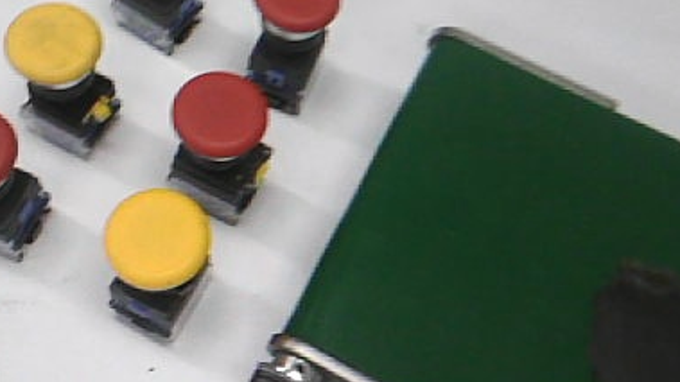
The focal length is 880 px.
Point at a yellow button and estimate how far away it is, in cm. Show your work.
Location: (158, 234)
Endpoints: (104, 239), (210, 239)
Size in pixels = 210 − 104 = 106 px
Real size ≈ 3.7 cm
Distance = focal length × real size ÷ size in pixels = 880 × 3.7 ÷ 106 = 30.7 cm
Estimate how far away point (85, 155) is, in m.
0.401
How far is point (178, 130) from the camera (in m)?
0.337
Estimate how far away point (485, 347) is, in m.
0.313
